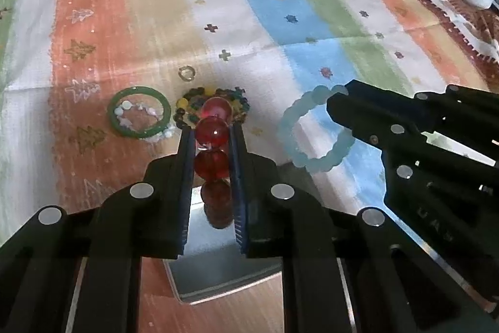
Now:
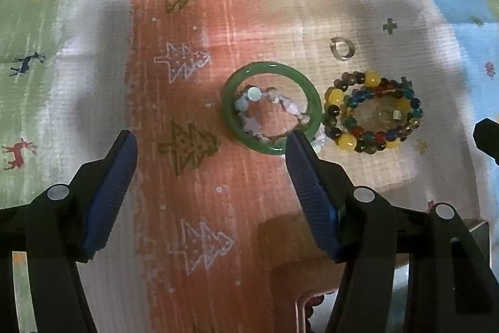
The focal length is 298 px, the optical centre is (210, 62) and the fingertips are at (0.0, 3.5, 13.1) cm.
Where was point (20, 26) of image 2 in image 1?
out of view
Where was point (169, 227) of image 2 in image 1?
[77, 186]
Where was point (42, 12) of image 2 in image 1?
out of view
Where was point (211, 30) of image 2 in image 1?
[100, 70]
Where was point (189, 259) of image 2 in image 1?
[91, 204]
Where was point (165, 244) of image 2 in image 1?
[76, 196]
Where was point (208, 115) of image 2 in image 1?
[99, 120]
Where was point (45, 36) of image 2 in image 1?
out of view
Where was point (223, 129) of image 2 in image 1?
[108, 127]
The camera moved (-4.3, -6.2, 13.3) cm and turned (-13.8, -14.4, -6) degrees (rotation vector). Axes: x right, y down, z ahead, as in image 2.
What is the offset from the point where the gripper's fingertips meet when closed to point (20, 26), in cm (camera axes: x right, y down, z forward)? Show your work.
In image 1: out of view, so can't triangulate
Depth by eye ~ 24.6 cm
Right of the camera ~ -18.6 cm
Down from the camera ~ -3.5 cm
From the fingertips = (right, down, depth) - fingertips = (-18.6, -3.5, 24.6) - (0.0, 3.5, 13.1) = (-18.6, -7.0, 11.5) cm
If I closed now, would that point be between the fingertips? no
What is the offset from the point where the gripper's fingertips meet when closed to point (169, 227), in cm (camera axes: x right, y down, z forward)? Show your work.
In image 1: (77, 186)
Lens distortion: significant, but it mostly cancels in the depth
Without the rotation = (77, 186) rotated by (13.8, 14.4, 6) degrees = (158, 93)
Parallax in y = 93 - 227 = -134 px
Pixels from centre = 93 - 62 = 31 px
Depth = (focal length * move down - pixels from centre * move ahead) / parallax = (298 * (-6.2) - 31 * 13.3) / (-134) = (-1847.6 - 412.3) / (-134) = -2259.9 / (-134) = 16.9 cm
Right of the camera ~ -2.6 cm
Down from the camera ~ 10.5 cm
From the fingertips = (right, down, depth) - fingertips = (-2.6, 10.5, 16.9) - (0.0, 3.5, 13.1) = (-2.6, 7.0, 3.8) cm
If I closed now, would that point be between the fingertips? no
